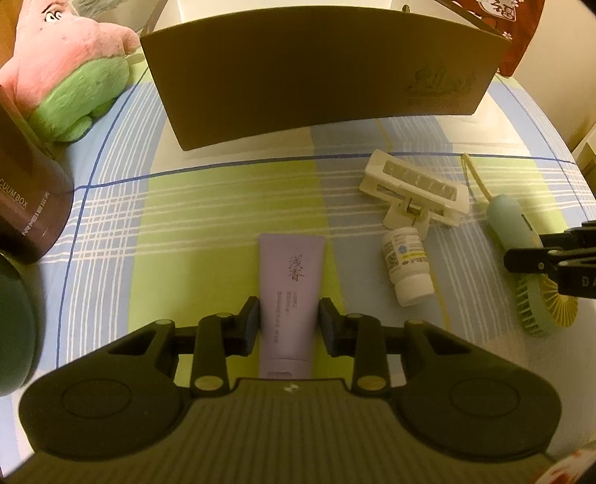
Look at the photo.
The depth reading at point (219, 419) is 5cm.
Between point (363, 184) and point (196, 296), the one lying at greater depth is point (363, 184).
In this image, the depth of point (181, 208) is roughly 21cm.
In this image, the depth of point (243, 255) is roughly 19cm.
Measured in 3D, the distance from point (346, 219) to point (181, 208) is 13cm.
